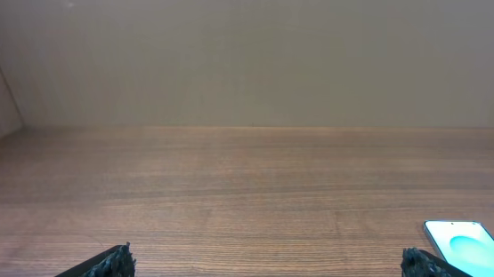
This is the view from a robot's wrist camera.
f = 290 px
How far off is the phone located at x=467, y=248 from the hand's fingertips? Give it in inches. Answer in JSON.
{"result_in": 12.4}
